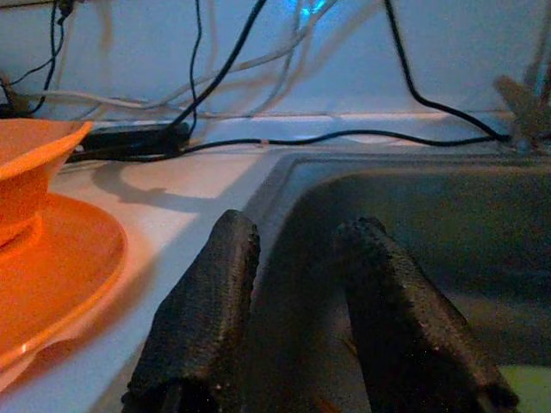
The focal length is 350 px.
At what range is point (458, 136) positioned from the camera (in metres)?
0.377

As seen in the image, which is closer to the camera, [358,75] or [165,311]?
[165,311]

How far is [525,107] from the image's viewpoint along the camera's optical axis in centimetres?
29.8

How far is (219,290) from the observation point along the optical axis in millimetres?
66

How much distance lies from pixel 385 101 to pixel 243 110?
6.97 inches

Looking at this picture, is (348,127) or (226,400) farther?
(348,127)

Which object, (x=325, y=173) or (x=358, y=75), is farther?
(x=358, y=75)

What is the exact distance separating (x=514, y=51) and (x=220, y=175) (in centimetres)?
33.3

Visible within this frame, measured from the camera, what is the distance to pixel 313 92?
419mm

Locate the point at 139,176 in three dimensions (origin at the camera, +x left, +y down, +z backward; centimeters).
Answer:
(14.0, -2.6, -35.3)

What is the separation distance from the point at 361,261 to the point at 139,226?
0.656 ft

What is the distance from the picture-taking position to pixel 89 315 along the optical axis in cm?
15.8

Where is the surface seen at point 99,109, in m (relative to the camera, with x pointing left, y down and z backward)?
(0.251, -0.132, -0.487)

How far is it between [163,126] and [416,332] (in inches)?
16.68

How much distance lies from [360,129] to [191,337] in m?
0.378

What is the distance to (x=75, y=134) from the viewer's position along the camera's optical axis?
0.692 feet

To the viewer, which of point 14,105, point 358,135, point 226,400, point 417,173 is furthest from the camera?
point 14,105

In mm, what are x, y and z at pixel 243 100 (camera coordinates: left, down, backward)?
(41, -131, -442)

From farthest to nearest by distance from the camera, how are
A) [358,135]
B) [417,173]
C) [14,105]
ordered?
[14,105] → [358,135] → [417,173]

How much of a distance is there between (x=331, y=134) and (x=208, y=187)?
0.587 ft

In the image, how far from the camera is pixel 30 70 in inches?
19.30

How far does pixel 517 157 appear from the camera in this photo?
12.31 inches

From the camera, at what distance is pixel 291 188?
28.8 cm
